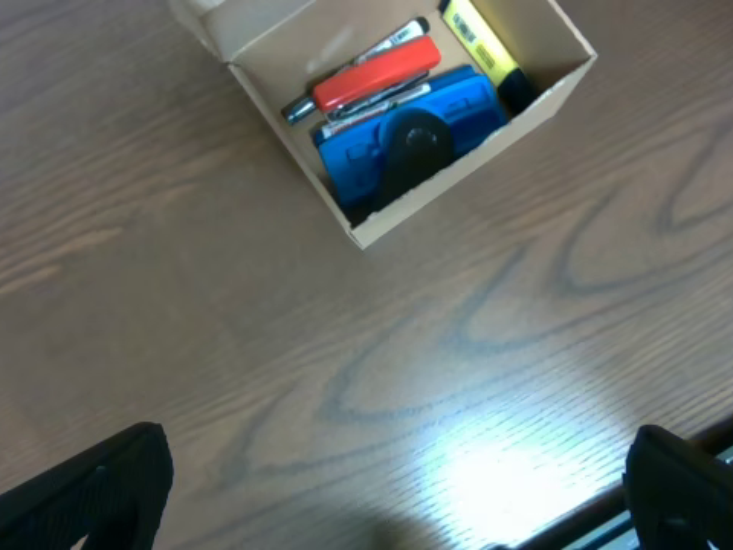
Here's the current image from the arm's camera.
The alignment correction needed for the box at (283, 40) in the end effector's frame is 0.071 m to the left and 0.068 m up.
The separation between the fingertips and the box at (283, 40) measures 0.303 m.
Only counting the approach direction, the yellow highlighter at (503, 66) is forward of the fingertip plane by 0.348 m.
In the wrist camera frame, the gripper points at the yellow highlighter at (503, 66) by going up.
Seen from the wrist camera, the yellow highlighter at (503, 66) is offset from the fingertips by 0.086 m to the right.
